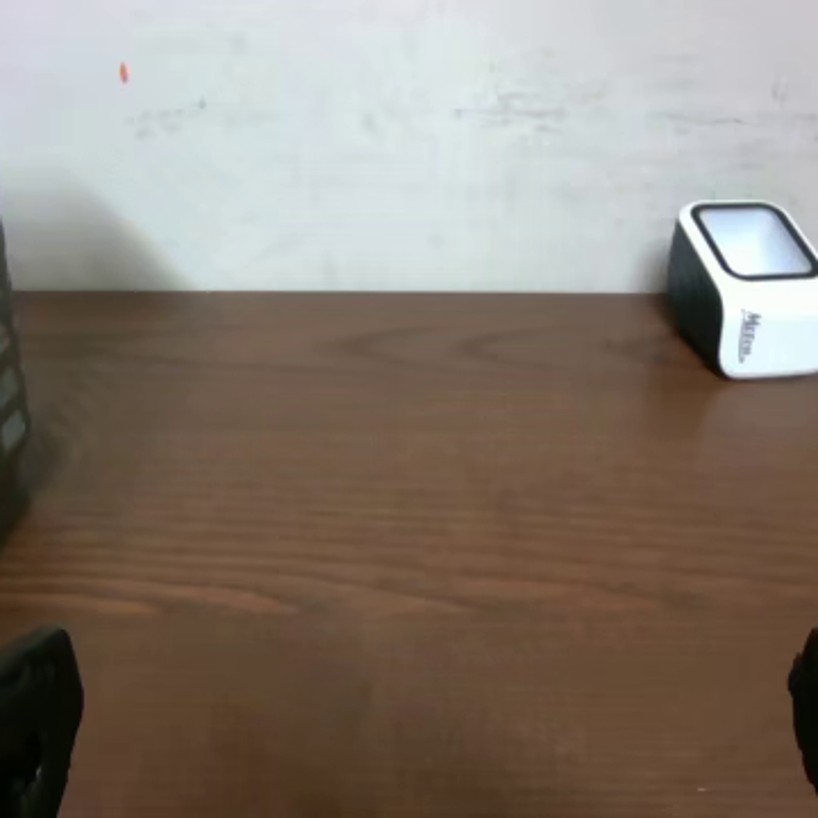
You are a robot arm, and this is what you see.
quick check: the white barcode scanner left or right of the tool tip Answer: right
How much does the wrist need to advance for the fingertips to be even with the white barcode scanner? Answer: 38.9 cm
